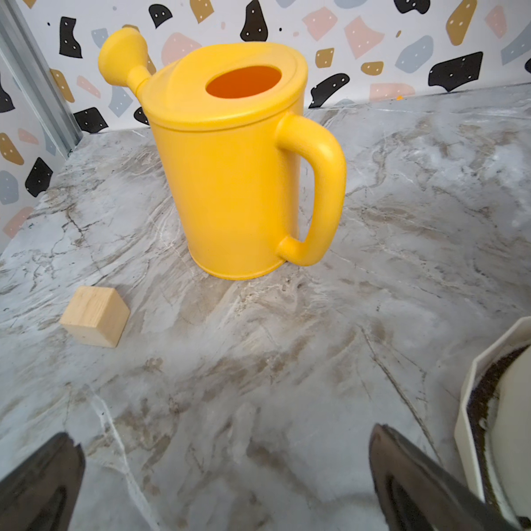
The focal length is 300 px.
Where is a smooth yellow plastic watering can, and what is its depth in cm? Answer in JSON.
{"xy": [223, 102], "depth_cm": 15.0}
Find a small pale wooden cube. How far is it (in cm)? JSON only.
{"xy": [93, 319], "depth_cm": 19.6}
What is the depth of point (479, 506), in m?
0.06
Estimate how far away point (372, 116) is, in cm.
34.3
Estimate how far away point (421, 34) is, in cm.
33.5
